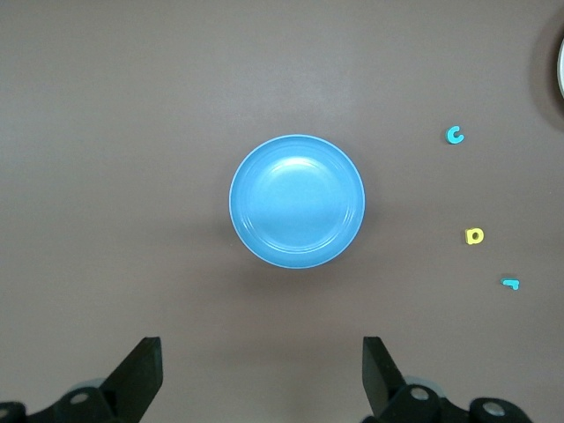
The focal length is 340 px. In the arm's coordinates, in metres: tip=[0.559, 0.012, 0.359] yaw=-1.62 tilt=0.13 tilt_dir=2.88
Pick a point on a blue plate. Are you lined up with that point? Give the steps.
Blue plate: pixel (296, 194)
Spot straight below the gripper: (284, 205)
Offset right in the picture ≈ 0.018 m
Offset up in the picture ≈ 0.018 m
Picture right, in the arm's axes = (cos(yaw), sin(yaw)) = (cos(-1.62), sin(-1.62)) = (-0.049, -0.999)
Picture up, in the arm's axes = (-sin(yaw), cos(yaw)) = (0.999, -0.049)
Move = offset right · picture right + offset up · picture up = 0.018 · (-0.049, -0.999) + 0.018 · (0.999, -0.049) = (0.017, -0.019) m
Goal = tip + move = (0.559, 0.012) + (0.017, -0.019) = (0.576, -0.007) m
Length of the move = √(0.017² + (-0.019)²) = 0.025 m
Lined up (within 0.02 m)? 0.025 ≥ 0.02, so no
